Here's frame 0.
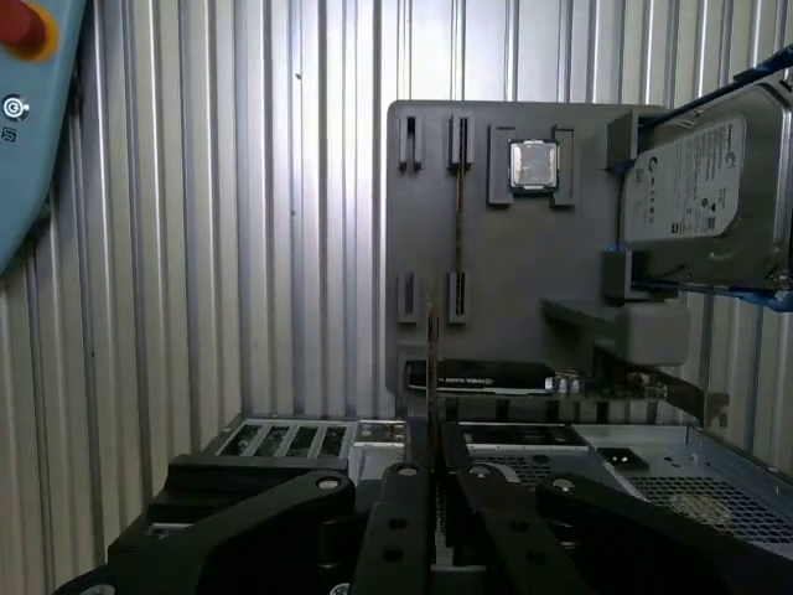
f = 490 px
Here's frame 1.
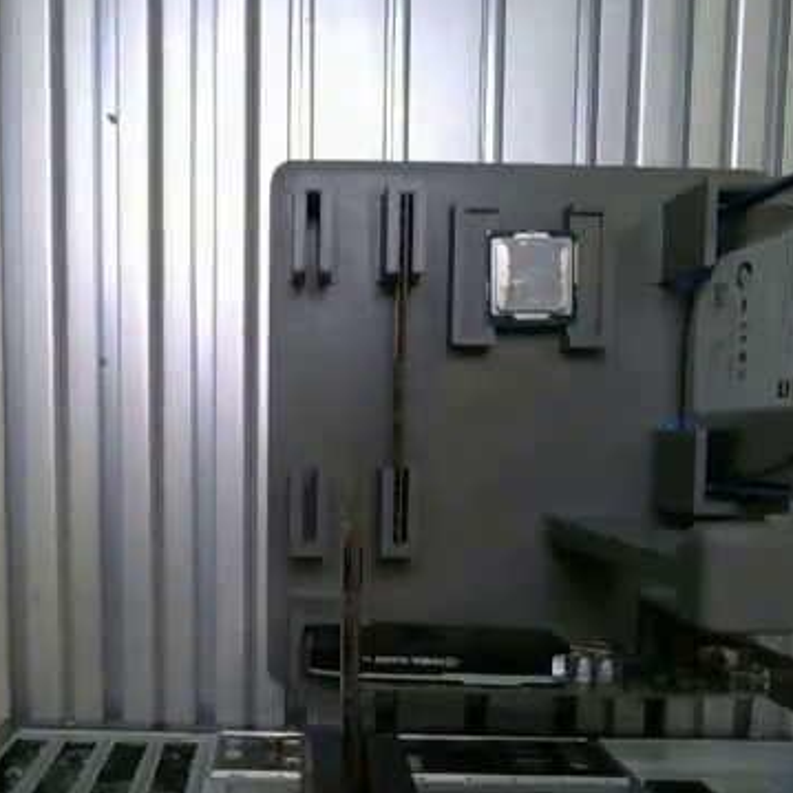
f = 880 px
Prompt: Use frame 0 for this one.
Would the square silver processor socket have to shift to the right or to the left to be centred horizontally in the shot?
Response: Left

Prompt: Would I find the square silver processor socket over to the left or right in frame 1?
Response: Right

